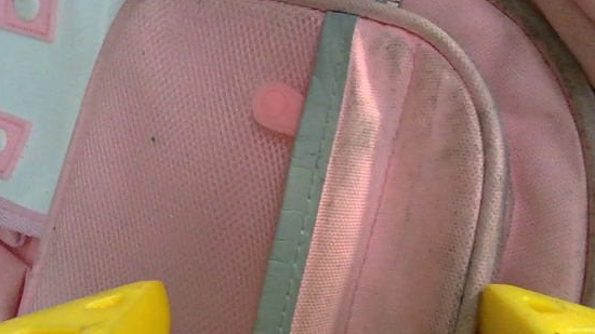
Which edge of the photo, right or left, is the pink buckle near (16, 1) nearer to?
left
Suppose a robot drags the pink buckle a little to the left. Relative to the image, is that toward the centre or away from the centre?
away from the centre
